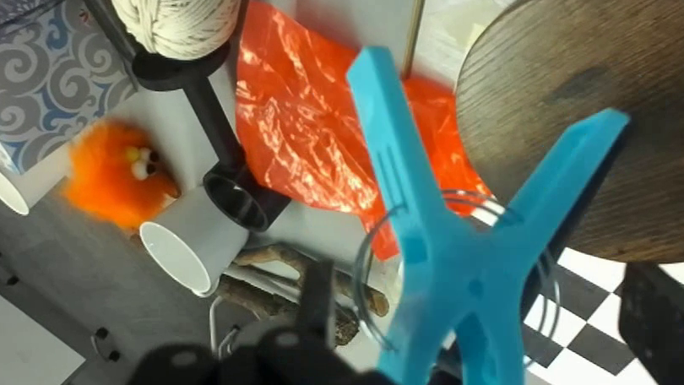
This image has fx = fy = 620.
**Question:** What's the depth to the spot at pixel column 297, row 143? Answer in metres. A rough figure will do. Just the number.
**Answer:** 0.45

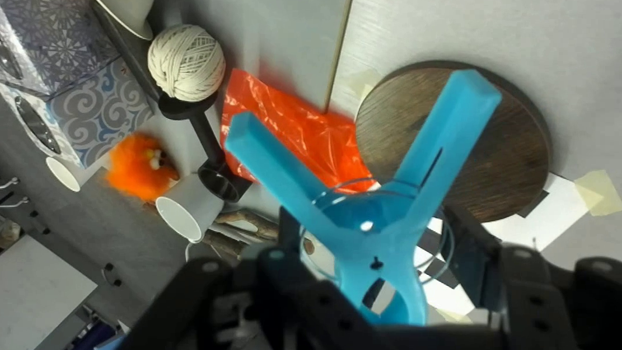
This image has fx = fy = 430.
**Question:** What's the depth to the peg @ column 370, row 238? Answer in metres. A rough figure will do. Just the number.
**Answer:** 0.17

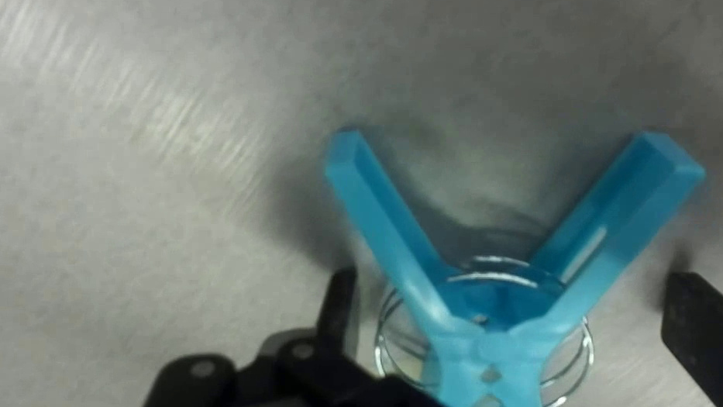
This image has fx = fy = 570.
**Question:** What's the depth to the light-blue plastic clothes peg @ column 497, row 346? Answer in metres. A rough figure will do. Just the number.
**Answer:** 0.13

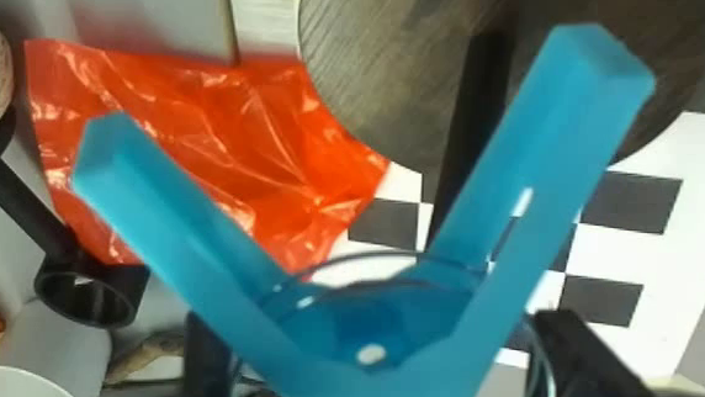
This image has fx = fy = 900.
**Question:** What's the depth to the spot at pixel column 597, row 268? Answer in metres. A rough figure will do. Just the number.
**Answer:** 0.51

